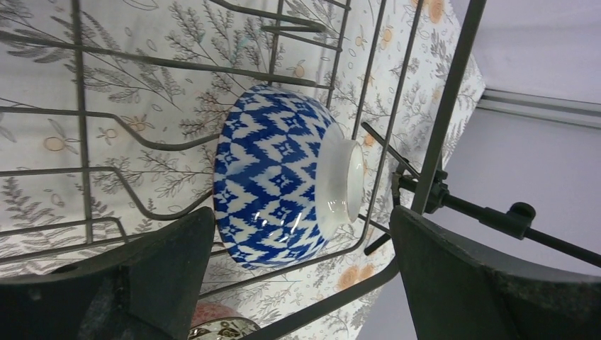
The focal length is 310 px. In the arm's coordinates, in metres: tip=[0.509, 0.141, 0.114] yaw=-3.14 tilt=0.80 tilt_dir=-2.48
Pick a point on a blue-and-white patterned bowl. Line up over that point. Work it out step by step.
Blue-and-white patterned bowl: pixel (288, 177)
Going straight down, the gripper lands at: (300, 210)
Error right in the picture ~ -0.003 m
Error up in the picture ~ 0.017 m
Picture right, in the arm's axes = (cos(yaw), sin(yaw)) = (cos(-3.14), sin(-3.14)) = (-1.000, -0.002)
Picture up, in the arm's axes = (-sin(yaw), cos(yaw)) = (0.002, -1.000)
Move = error right * picture right + error up * picture up = -0.003 * (-1.000, -0.002) + 0.017 * (0.002, -1.000) = (0.003, -0.017) m
Goal = tip + move = (0.509, 0.141) + (0.003, -0.017) = (0.512, 0.124) m
Length of the move = sqrt(0.003**2 + (-0.017)**2) = 0.017 m
Already lined up (within 0.02 m)? 0.017 < 0.02, so yes
